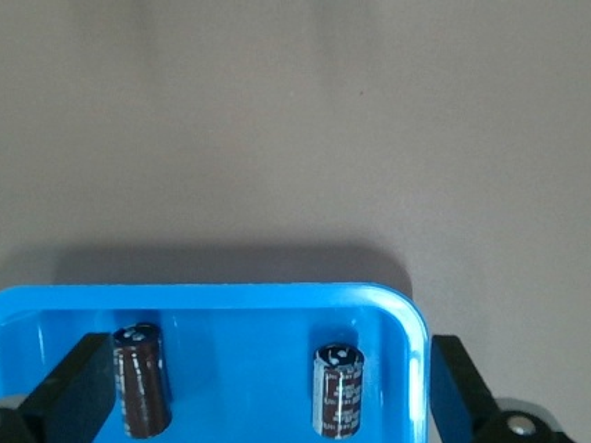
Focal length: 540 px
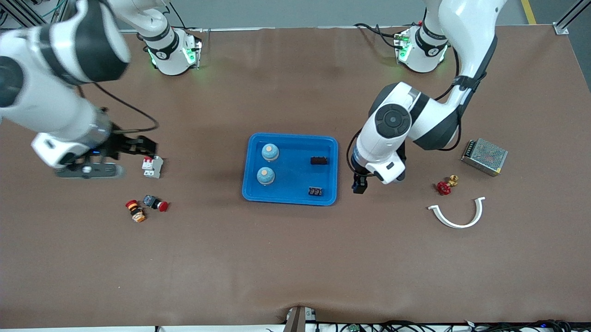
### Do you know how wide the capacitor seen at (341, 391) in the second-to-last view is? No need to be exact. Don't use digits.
three centimetres

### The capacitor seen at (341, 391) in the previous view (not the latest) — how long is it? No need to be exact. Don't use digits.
five centimetres

